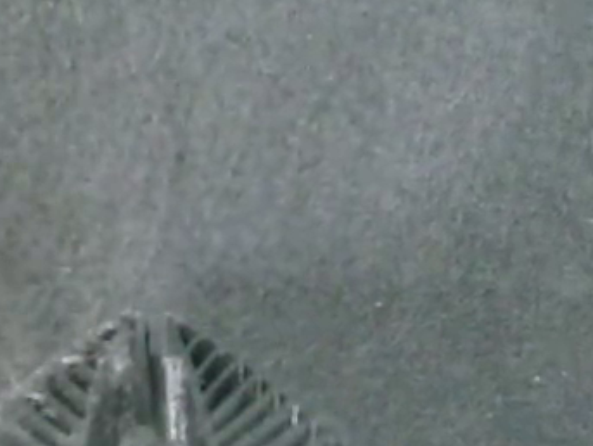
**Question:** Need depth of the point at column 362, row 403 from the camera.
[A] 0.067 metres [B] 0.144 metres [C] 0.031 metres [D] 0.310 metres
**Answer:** [B]

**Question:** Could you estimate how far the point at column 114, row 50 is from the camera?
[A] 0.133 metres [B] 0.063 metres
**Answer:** [A]

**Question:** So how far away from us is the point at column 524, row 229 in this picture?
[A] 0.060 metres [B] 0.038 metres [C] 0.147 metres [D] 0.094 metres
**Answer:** [C]

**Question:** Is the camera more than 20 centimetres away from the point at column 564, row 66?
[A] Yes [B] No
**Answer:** [B]

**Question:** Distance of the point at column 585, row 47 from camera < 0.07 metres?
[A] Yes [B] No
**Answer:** [B]

